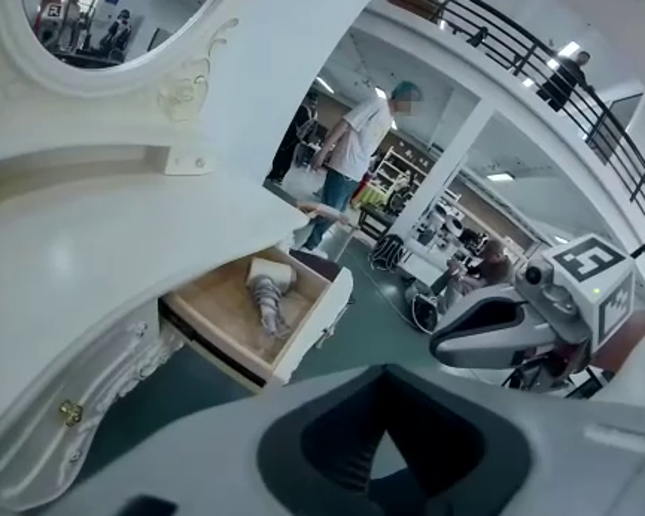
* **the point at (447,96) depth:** 277 centimetres
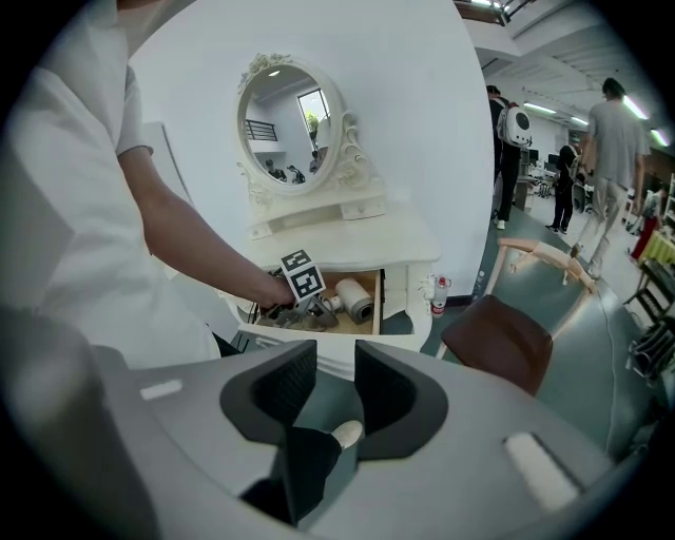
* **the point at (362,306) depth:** 35 centimetres
